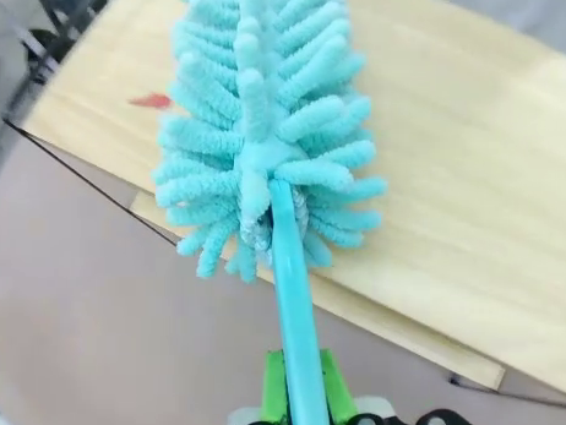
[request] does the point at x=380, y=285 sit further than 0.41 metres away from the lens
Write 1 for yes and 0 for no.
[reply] 0
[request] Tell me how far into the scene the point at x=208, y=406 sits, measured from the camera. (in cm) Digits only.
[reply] 49.9
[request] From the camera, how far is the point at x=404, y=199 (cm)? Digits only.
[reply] 17.6
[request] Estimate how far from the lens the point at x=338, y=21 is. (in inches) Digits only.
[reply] 6.0
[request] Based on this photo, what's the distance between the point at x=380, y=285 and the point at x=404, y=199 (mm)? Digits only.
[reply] 37
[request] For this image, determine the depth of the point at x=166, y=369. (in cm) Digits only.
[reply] 52.2
